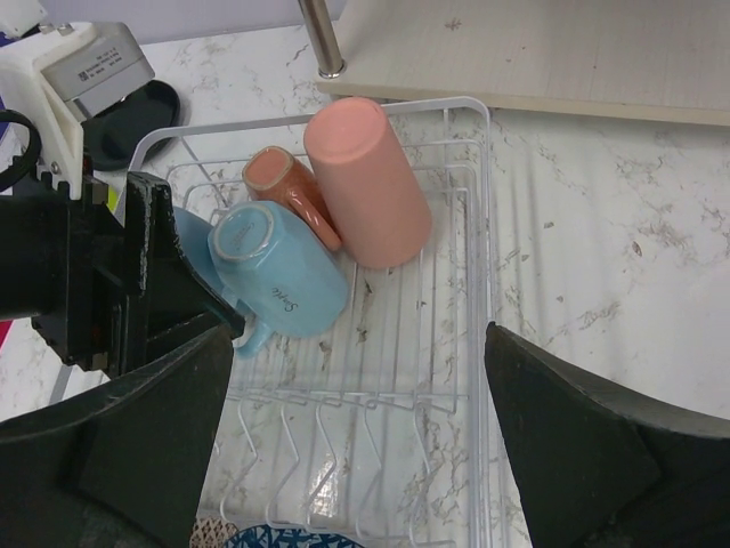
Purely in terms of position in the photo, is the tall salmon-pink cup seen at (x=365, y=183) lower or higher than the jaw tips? Higher
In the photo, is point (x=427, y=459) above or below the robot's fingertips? Below
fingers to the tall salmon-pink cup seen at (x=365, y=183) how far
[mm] 178 millimeters
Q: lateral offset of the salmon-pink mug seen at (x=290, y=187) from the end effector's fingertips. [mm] Left 55 millimeters
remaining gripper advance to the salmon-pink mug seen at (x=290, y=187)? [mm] 207 millimeters
